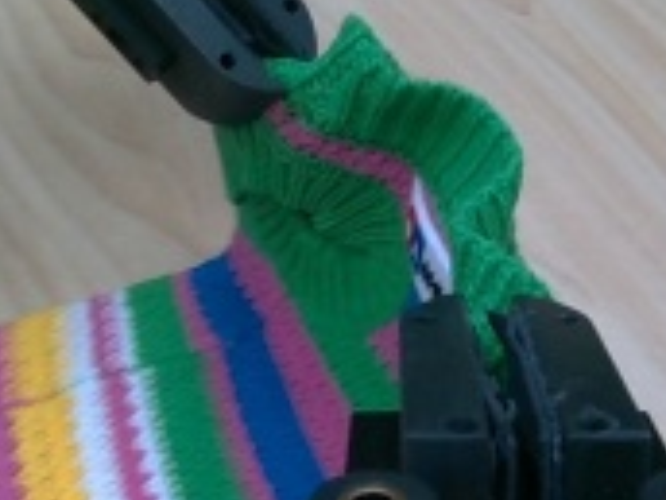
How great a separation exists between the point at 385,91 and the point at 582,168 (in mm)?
147

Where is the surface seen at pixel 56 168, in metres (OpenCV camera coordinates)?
(-0.087, -0.025, 0.281)

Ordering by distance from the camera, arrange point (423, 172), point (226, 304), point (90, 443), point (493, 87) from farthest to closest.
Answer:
1. point (493, 87)
2. point (226, 304)
3. point (90, 443)
4. point (423, 172)

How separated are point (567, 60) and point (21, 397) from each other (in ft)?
0.74

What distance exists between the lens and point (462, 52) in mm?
325

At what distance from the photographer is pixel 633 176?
28.1cm

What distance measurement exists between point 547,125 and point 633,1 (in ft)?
0.31

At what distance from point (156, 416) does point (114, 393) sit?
0.044 ft

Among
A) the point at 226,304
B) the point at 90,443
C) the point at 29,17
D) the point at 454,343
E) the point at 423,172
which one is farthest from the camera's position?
the point at 29,17

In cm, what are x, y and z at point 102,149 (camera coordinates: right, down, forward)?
(-7.4, -3.2, 28.8)

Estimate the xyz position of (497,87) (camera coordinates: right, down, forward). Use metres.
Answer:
(0.061, -0.060, 0.311)

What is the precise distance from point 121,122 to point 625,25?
0.657ft

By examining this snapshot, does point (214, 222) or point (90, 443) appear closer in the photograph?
point (90, 443)

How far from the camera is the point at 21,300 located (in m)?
0.25

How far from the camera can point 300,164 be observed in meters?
0.18

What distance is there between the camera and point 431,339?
0.311 feet

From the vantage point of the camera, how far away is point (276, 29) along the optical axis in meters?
0.17

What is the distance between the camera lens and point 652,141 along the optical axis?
0.959 ft

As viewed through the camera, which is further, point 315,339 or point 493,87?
point 493,87

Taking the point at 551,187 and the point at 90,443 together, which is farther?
the point at 551,187

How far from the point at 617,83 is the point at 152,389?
20.5 cm

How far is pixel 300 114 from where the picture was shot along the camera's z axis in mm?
168

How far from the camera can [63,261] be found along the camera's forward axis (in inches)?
10.06
